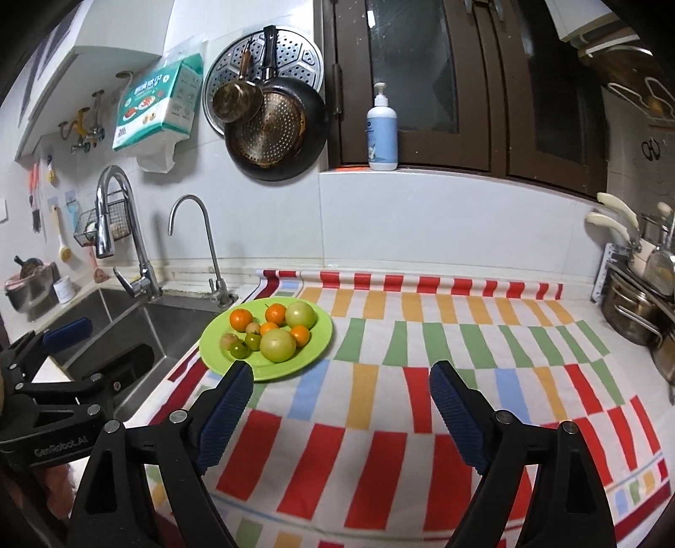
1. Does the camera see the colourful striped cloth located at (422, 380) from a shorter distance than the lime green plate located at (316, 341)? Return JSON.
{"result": true}
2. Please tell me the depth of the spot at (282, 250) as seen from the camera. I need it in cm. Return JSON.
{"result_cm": 57.7}
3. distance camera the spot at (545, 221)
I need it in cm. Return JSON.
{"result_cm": 42.4}
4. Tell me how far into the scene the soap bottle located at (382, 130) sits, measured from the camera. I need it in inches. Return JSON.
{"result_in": 16.7}
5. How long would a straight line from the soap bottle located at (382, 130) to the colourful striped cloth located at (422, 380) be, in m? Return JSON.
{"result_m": 0.438}
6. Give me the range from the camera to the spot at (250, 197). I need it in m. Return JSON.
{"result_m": 0.529}
